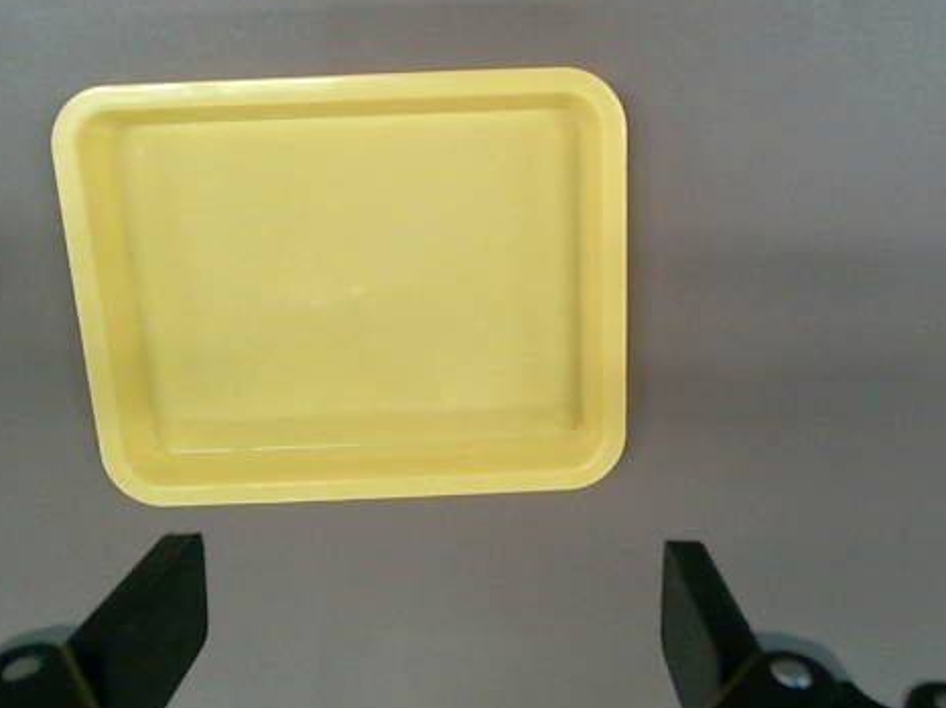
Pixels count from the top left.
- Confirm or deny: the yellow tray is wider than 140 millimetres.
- yep
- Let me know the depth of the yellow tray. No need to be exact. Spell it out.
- five hundred four millimetres
